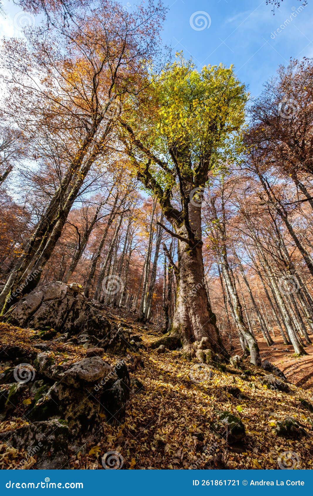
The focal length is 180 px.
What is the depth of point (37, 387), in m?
3.062
